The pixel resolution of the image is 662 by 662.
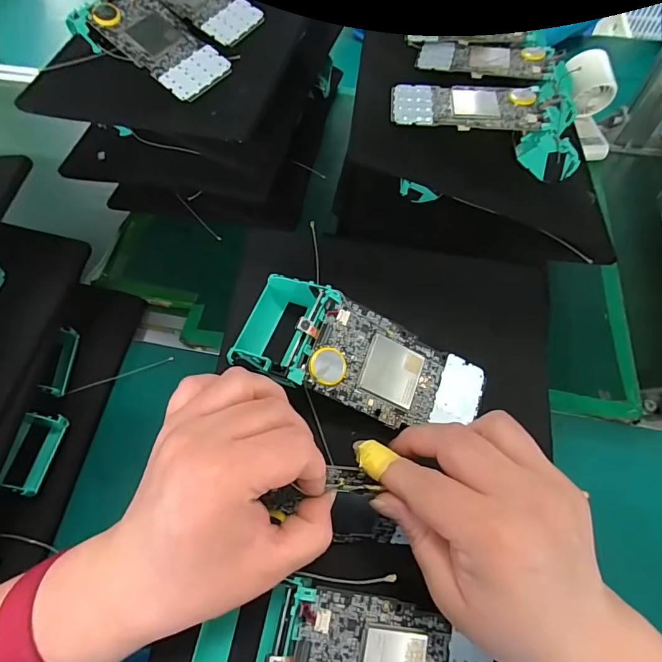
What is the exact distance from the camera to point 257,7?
0.458m

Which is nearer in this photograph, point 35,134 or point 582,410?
point 582,410

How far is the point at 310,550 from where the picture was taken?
206 mm

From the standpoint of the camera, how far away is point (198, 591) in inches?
7.16

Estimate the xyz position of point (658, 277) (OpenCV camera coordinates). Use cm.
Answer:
(41.8, -6.9, 54.8)

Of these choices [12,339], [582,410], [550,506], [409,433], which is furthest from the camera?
[582,410]

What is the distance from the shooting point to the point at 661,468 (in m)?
0.413

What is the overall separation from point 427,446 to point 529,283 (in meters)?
0.197

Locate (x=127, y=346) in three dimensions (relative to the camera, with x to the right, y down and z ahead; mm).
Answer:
(-228, 18, 482)

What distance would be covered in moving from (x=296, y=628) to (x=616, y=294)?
473mm

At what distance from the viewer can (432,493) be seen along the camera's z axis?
0.198m

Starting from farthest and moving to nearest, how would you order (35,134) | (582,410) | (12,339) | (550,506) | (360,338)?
(35,134), (582,410), (12,339), (360,338), (550,506)

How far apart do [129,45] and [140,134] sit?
0.355 ft

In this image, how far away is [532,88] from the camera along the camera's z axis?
408mm

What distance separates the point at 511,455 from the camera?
8.03 inches

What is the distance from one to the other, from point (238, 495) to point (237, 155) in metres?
0.373

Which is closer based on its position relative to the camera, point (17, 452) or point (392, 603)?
point (392, 603)

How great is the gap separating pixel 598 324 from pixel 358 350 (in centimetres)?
33.8

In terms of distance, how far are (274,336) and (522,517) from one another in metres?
0.204

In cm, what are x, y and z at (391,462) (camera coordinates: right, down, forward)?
(3.1, 6.7, 21.9)

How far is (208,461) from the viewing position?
180 millimetres

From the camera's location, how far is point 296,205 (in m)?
0.558

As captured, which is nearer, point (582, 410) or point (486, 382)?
point (486, 382)
